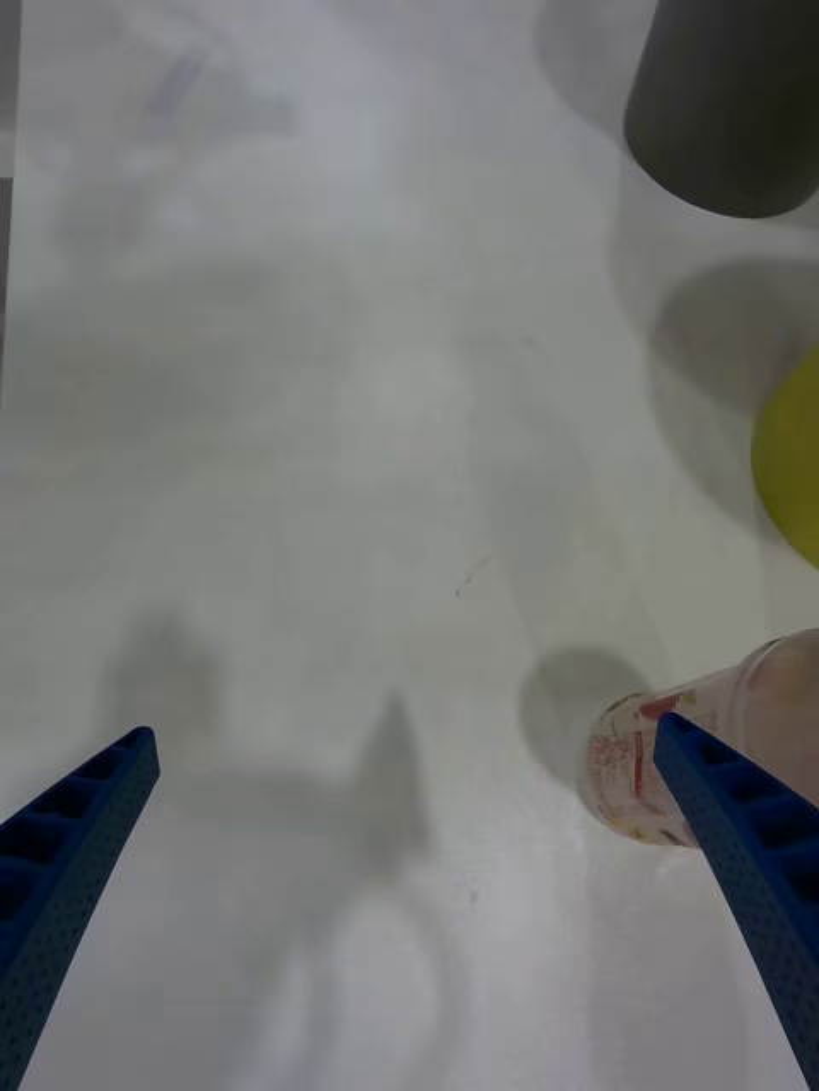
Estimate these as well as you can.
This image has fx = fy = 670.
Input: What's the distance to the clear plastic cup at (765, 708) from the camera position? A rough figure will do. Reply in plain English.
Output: Maybe 186 millimeters.
